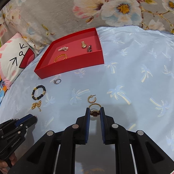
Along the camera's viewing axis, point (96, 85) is 19.3 cm out.
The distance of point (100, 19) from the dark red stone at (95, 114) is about 47.5 cm.
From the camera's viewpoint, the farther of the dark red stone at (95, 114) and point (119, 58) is point (119, 58).
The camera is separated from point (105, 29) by 37.9 cm.
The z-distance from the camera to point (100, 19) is 34.0 cm.
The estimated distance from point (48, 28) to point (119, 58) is 49.4 cm.
